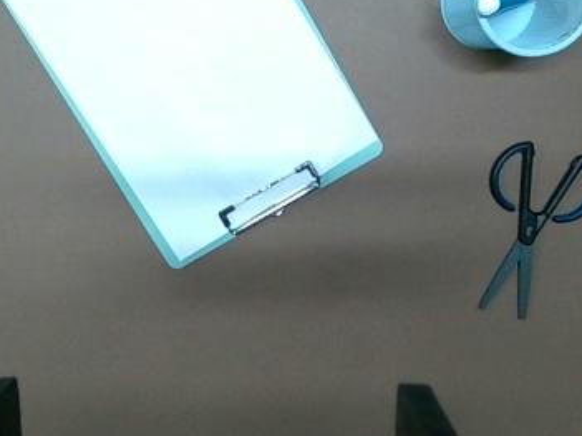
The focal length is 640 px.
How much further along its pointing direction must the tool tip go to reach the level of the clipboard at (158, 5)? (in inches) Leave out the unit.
16.2
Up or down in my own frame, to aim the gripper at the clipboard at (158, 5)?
up
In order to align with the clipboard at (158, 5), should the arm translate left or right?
left
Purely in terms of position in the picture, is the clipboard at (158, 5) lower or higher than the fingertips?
higher
